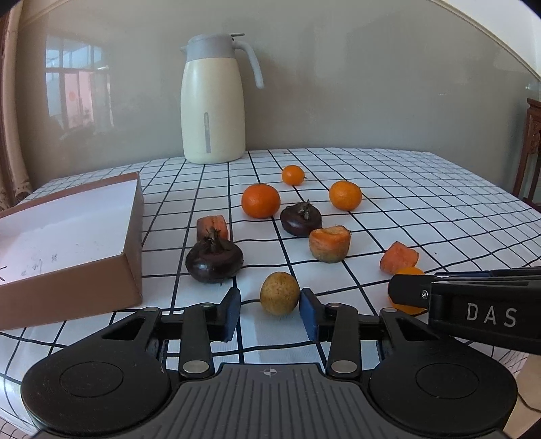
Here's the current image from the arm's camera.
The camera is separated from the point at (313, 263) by 21.2 cm.
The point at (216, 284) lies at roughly 18.9 cm from the camera.
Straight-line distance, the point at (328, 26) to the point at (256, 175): 45.0 cm.
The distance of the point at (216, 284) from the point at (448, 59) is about 91.5 cm.
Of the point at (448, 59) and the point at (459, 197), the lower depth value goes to the point at (459, 197).
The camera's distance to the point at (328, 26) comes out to 45.5 cm.
